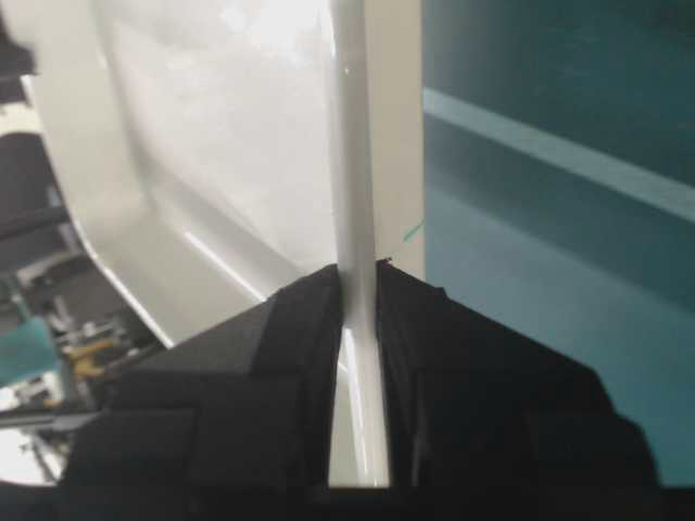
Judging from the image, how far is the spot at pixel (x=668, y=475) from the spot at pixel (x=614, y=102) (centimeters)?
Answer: 15.6 centimeters
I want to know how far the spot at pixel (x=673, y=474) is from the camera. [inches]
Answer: 11.4 inches
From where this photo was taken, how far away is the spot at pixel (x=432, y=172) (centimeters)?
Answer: 35.0 centimeters
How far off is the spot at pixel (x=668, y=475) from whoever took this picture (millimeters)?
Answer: 293 millimeters
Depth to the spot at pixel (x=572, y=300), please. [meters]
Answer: 0.303 meters
